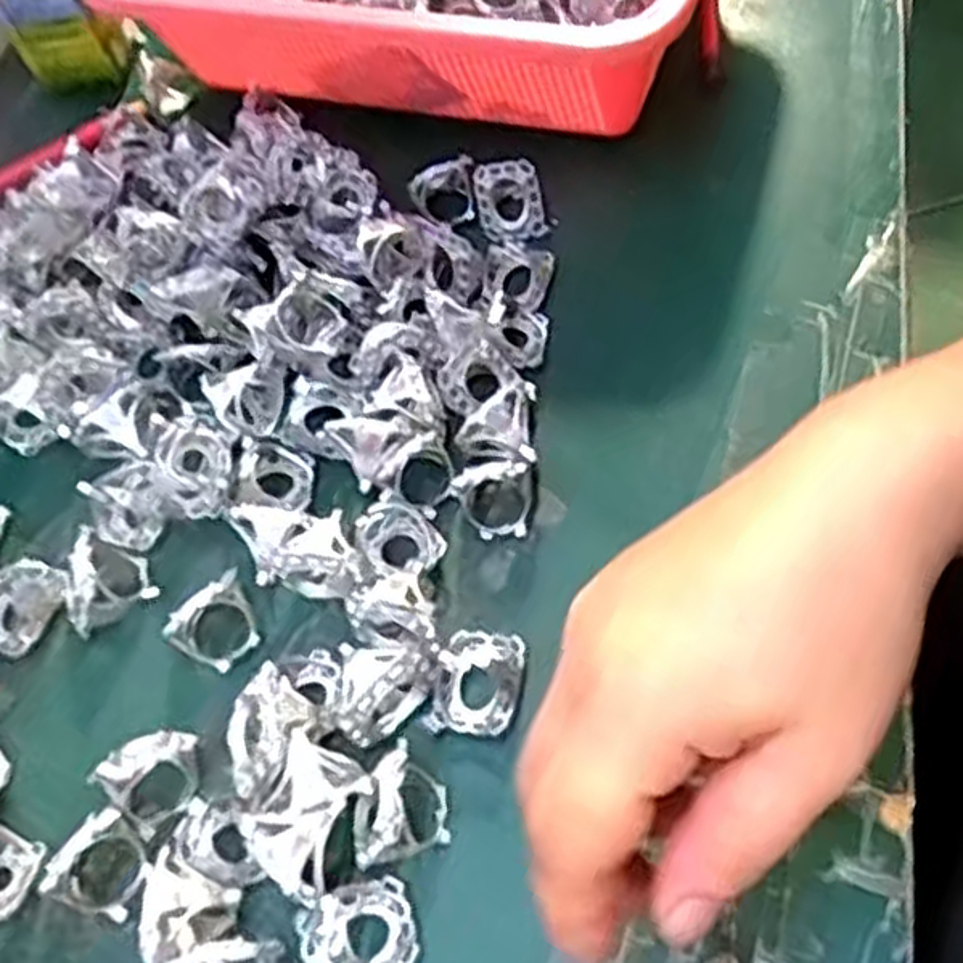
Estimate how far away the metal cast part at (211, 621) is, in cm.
34.2
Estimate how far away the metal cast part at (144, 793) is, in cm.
31.7
